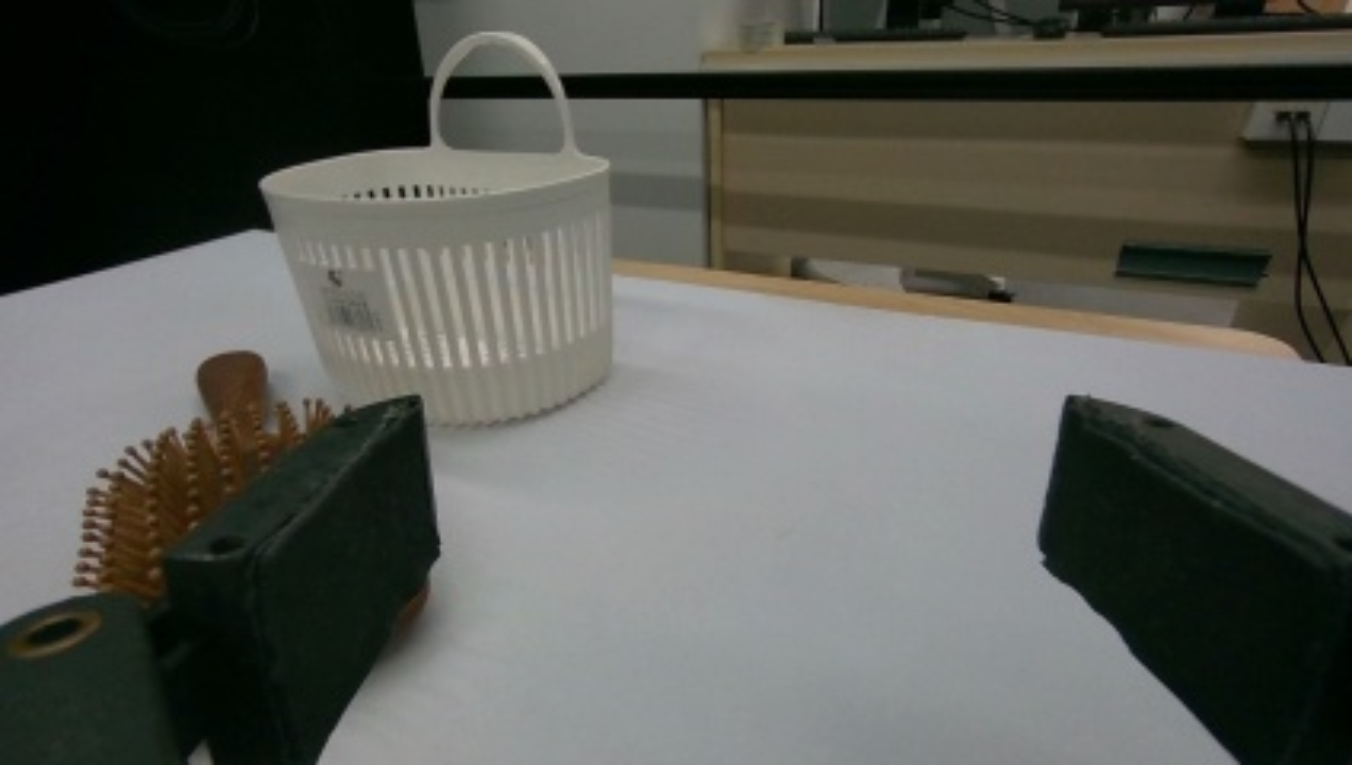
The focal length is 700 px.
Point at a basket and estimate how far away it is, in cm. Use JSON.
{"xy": [444, 240], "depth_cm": 25.9}
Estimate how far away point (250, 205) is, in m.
1.461
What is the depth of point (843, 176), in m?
1.400
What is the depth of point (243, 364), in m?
0.329
